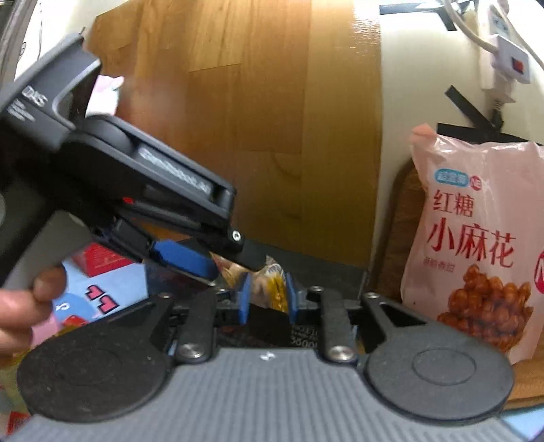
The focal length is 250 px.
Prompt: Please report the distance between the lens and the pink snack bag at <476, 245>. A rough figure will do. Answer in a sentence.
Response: Its depth is about 17 centimeters.

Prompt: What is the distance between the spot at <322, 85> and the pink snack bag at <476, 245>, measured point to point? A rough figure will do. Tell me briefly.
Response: 23 centimeters

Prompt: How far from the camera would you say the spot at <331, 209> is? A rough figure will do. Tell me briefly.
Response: Close to 29 centimeters.

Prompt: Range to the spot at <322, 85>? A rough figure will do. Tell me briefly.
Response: Close to 26 centimeters.

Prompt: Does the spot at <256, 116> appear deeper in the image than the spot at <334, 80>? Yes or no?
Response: yes

